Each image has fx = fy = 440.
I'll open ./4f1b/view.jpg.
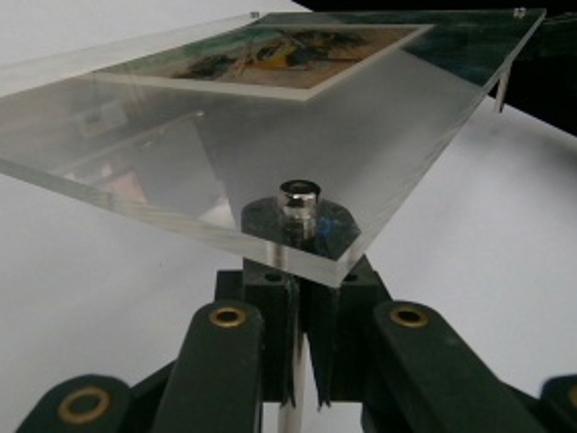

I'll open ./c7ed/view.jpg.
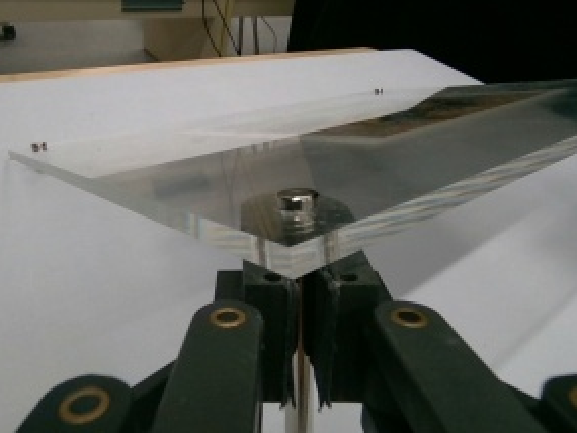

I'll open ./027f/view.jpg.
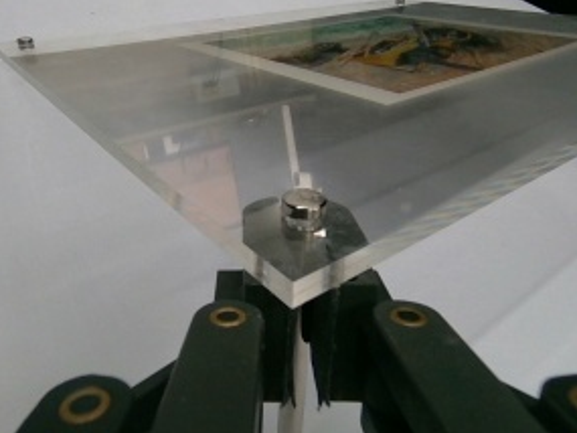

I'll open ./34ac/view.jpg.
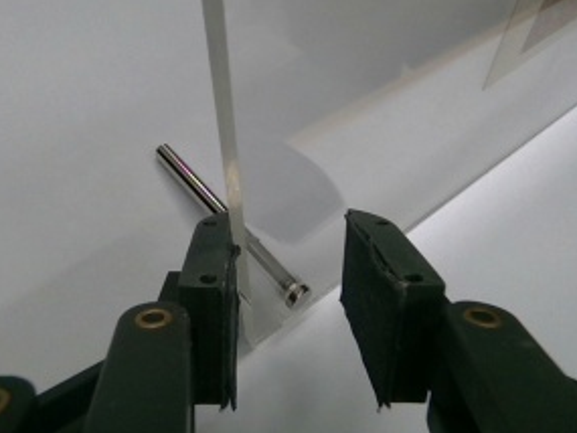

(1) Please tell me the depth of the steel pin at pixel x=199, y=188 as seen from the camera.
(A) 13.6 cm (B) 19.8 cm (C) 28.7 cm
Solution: A
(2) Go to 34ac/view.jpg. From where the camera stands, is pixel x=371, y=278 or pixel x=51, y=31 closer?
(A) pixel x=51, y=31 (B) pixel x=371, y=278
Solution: B
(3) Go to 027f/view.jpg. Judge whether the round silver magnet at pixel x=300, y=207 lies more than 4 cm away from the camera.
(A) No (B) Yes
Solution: B
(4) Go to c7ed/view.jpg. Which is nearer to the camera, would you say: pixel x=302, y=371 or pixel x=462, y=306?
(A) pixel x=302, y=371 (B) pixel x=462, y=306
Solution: A
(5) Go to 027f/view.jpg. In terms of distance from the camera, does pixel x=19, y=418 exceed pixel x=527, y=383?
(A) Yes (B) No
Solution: B
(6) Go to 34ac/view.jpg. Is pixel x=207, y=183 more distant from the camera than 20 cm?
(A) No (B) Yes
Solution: A
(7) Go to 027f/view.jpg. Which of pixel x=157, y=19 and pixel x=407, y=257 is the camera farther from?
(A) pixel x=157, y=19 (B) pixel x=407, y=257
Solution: A
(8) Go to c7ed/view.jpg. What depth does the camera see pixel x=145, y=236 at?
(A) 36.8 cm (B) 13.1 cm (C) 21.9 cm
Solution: C
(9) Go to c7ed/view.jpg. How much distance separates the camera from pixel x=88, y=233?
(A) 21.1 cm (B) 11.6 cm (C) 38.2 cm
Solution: A
